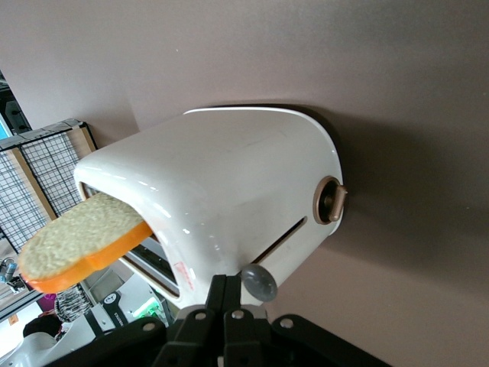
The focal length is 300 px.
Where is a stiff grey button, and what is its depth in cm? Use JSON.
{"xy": [258, 282], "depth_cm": 16.7}
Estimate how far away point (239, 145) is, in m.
0.212
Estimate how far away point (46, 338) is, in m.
0.859
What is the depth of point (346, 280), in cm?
32.8
